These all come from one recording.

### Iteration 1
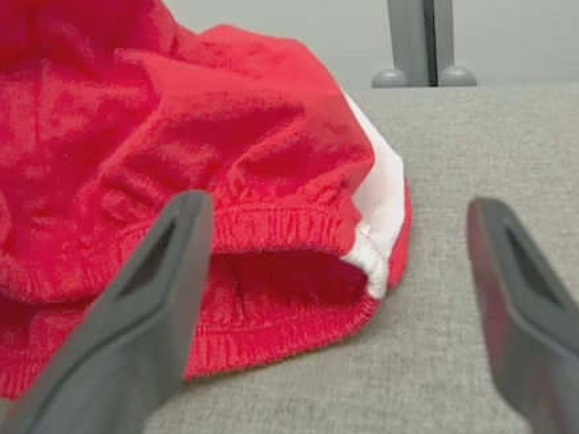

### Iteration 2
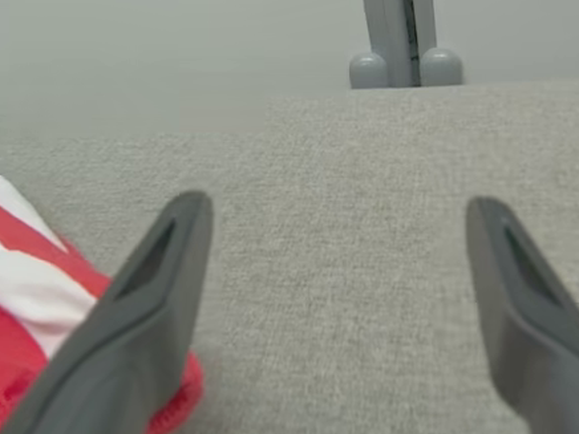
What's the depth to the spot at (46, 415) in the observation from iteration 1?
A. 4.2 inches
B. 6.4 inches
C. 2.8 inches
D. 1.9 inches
C
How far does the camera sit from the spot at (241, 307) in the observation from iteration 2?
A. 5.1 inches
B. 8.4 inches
B

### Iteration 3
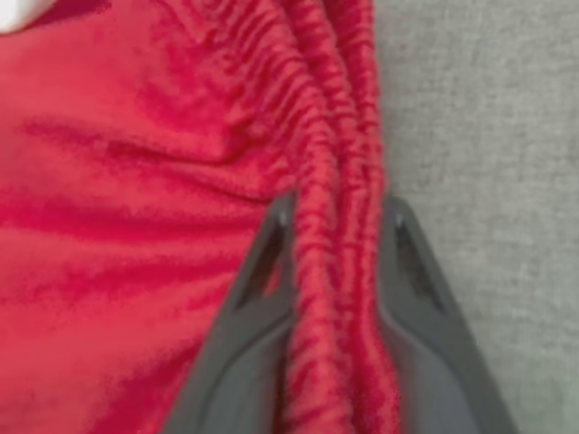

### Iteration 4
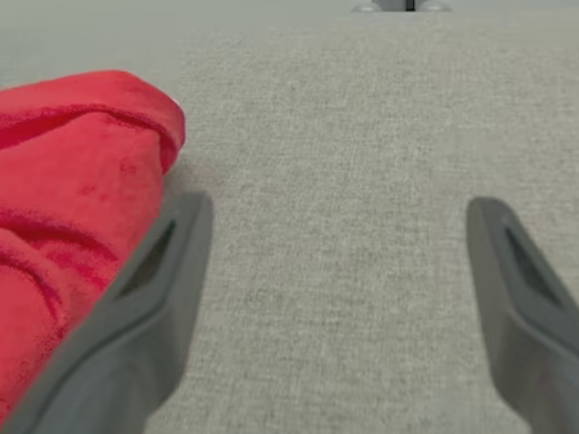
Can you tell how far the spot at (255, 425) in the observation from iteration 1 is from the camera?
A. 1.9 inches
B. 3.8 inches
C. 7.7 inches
C
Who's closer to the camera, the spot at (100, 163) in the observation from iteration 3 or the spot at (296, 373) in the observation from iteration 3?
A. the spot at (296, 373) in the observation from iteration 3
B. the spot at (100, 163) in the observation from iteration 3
A
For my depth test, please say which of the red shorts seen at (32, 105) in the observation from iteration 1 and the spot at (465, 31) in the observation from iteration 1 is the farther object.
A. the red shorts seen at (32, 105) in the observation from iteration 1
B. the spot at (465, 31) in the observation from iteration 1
B
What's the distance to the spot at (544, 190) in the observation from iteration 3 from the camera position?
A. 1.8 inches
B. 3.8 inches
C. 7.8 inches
B
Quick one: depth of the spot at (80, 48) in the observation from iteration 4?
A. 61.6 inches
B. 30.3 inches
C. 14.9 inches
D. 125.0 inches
C
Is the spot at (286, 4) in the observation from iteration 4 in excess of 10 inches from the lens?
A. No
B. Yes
B
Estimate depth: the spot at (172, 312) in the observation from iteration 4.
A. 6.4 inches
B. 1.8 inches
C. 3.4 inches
C
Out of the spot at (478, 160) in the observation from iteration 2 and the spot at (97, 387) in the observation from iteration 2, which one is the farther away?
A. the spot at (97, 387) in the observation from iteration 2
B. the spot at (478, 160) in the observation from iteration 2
B
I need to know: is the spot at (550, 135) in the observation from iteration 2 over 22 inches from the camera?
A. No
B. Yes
A
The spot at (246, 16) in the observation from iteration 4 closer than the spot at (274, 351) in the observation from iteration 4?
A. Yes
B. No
B
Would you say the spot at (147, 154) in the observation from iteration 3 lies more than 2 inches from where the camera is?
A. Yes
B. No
A
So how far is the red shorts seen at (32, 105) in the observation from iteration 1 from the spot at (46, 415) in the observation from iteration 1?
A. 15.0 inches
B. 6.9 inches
B
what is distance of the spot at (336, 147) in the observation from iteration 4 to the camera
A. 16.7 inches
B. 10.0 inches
B
